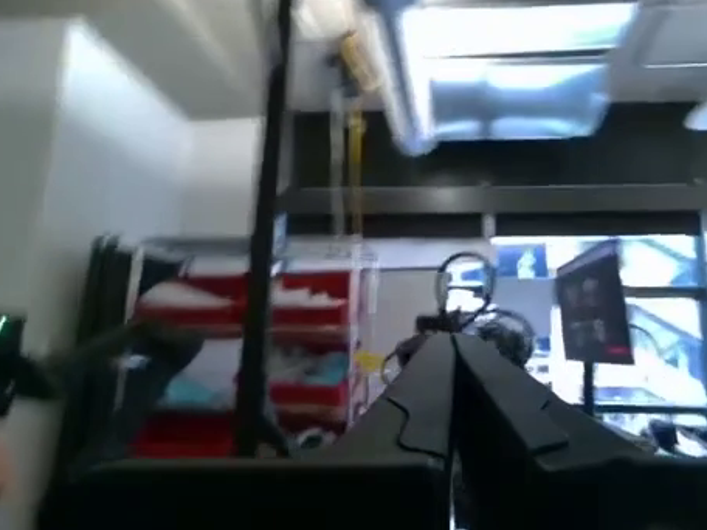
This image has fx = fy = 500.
The point at [456, 377] sits 0.08 m from the camera.
The point at [0, 236] and the point at [456, 377] are 3.59 m apart.
Relative to the camera, the point at [424, 61] sits at a depth of 3.23 m.
